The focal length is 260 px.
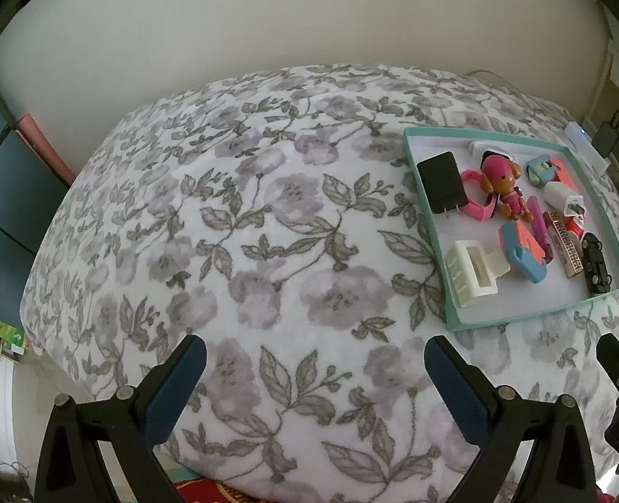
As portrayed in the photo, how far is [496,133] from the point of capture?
250mm

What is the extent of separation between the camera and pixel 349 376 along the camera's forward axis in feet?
0.618

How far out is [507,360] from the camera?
16.3 cm

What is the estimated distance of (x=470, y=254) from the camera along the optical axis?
0.191 meters

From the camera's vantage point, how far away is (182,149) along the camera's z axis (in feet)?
1.276

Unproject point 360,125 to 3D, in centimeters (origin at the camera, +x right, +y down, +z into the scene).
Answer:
(6.8, -17.0, 31.7)

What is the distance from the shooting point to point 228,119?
1.321ft

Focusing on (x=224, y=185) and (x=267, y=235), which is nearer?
(x=267, y=235)

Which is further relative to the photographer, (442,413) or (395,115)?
(395,115)

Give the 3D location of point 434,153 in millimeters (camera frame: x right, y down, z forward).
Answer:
(153, -123, 279)

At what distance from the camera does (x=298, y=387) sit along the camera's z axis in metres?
0.190

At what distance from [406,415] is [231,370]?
0.153m

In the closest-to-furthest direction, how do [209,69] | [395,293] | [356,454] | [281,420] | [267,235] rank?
[356,454] → [281,420] → [395,293] → [267,235] → [209,69]

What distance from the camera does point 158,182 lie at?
357 millimetres

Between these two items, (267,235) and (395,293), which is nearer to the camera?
(395,293)

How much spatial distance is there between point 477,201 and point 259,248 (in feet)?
0.789

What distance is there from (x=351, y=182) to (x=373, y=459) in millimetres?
271

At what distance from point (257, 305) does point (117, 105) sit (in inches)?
35.72

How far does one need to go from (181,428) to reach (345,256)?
0.760 ft

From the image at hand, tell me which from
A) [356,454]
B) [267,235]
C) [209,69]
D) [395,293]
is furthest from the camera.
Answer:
[209,69]

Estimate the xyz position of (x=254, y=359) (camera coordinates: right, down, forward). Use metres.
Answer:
(-0.048, 0.092, 0.208)

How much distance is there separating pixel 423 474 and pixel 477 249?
0.195 meters

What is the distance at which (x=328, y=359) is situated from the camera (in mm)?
198
